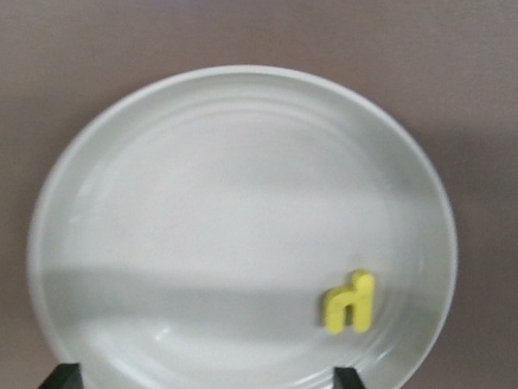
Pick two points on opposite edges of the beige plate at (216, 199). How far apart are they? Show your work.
True span ≈ 19.8 cm
Opposite edges: (26, 259), (456, 259)
Apparent span = 456 - 26 = 430 px
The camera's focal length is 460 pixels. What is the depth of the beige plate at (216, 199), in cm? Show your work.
Distance = focal length × true span / apparent span = 460 × 19.8 / 430 = 21.2 cm
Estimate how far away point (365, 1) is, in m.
0.198
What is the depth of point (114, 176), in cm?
21.5
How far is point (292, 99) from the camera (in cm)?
19.9
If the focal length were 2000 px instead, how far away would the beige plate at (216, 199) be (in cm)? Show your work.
Distance = focal length × true span / apparent span = 2000 × 19.8 / 430 = 92.1 cm
